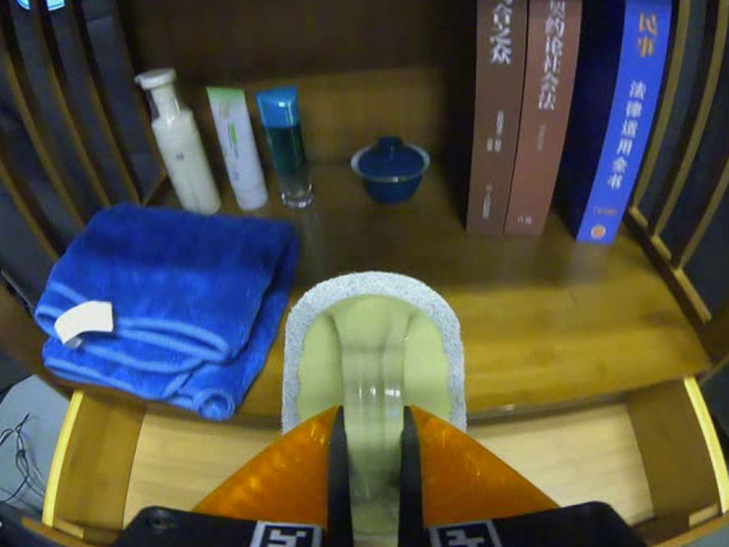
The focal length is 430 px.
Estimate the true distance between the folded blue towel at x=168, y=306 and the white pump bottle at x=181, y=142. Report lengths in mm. about 196 millimeters
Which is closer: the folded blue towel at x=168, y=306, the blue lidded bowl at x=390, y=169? the folded blue towel
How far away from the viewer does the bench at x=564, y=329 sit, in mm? about 289 millimeters
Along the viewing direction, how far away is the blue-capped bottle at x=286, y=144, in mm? about 364 millimeters
